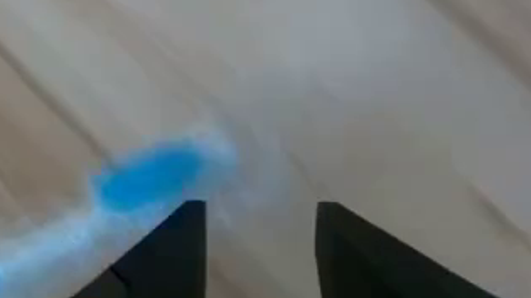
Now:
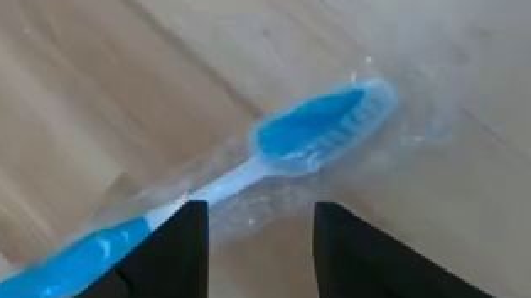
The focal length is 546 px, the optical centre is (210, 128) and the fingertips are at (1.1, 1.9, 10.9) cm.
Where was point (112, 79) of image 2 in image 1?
out of view
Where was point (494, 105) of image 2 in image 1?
[324, 163]
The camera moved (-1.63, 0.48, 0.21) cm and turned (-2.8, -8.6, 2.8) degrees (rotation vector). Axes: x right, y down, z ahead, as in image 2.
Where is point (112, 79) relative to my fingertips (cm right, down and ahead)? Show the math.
In image 1: out of view, so can't triangulate
Depth ~ 14.6 cm
Right of the camera = (x - centre x) * depth / focal length = (112 - 210) * 14.6 / 546 = -2.6 cm
Down from the camera = (y - centre y) * depth / focal length = (79 - 128) * 14.6 / 546 = -1.3 cm
From the fingertips = (right, down, depth) - fingertips = (-2.6, -1.3, 14.6) - (1.1, 1.9, 10.9) = (-3.7, -3.2, 3.7) cm
Would closing now pinch that exact spot? no
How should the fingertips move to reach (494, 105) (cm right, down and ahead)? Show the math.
In image 1: (324, 163)
Lens distortion: small
Corrected for the turn = (324, 163) rotated by (2.8, 8.6, -2.8) degrees = (414, 129)
Parallax in x = 414 - 494 = -80 px
Pixels from centre = 414 - 210 = 204 px
Depth = (focal length * move right - pixels from centre * move ahead) / parallax = (546 * (-1.63) - 204 * 0.21) / (-80) = (-889.98 - 42.84) / (-80) = -932.82 / (-80) = 11.7 cm
Right of the camera = (x - centre x) * depth / focal length = (494 - 210) * 11.7 / 546 = 6.1 cm
Down from the camera = (y - centre y) * depth / focal length = (105 - 128) * 11.7 / 546 = -0.5 cm
From the fingertips = (right, down, depth) - fingertips = (6.1, -0.5, 11.7) - (1.1, 1.9, 10.9) = (5.0, -2.4, 0.8) cm
Would closing now pinch that exact spot? no
